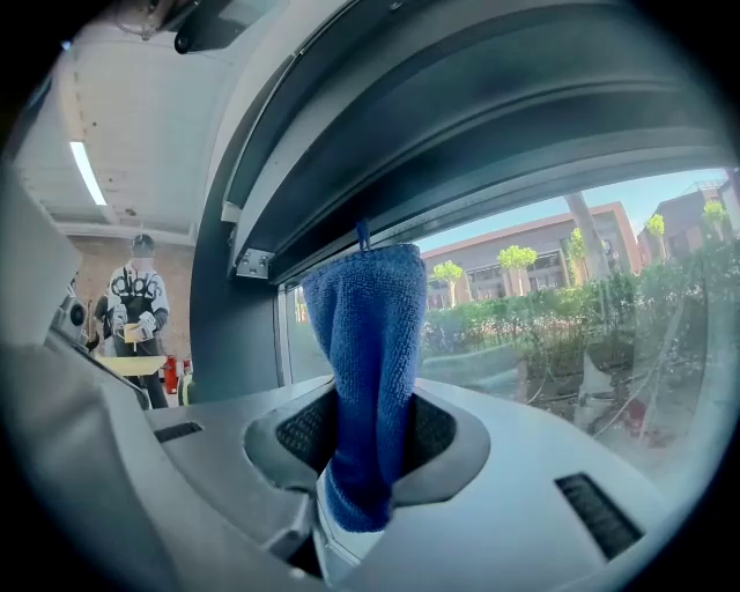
[request] How far does the blue cloth at [368, 371] lie from the point of view of this shot, in cm?
[reply] 5.6 cm
[request] How far does the point at [275, 333] lie from the point of view of this shot, in cm?
[reply] 23.2 cm
[request] How far does the point at [431, 230] lie from the point of view of this shot, in cm?
[reply] 12.1 cm
